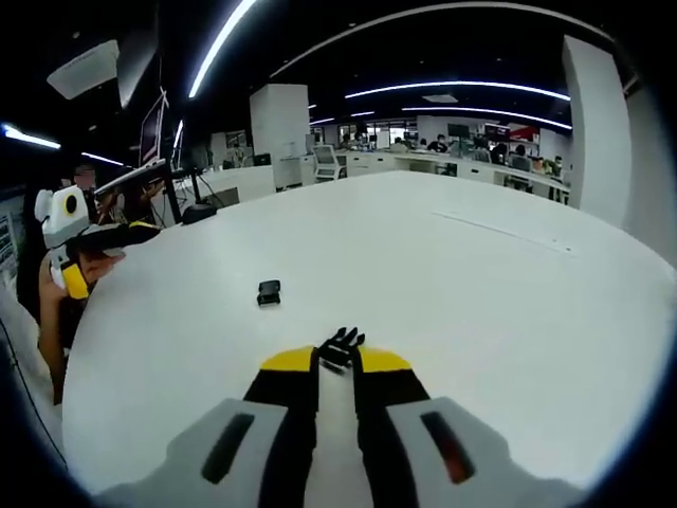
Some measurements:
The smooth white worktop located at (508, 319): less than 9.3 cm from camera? nope
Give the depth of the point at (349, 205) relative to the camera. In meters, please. 0.442 m
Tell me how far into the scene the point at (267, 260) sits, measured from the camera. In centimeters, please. 25.4 cm
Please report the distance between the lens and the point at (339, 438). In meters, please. 0.082 m
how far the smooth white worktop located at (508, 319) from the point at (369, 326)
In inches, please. 4.6 in
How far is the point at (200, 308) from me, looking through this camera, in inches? 7.0 in
